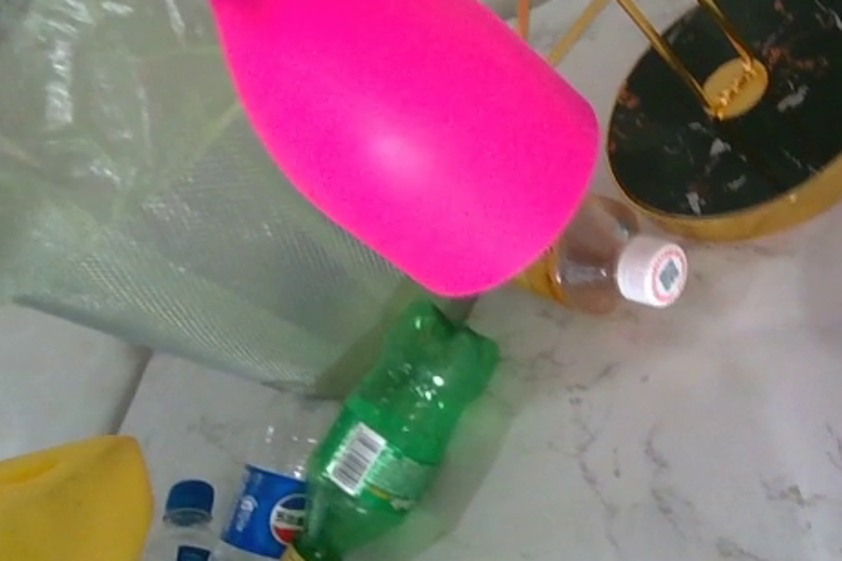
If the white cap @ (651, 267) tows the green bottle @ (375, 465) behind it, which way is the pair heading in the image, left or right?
Right
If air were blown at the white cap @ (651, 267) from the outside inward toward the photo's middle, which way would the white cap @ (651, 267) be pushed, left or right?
Left
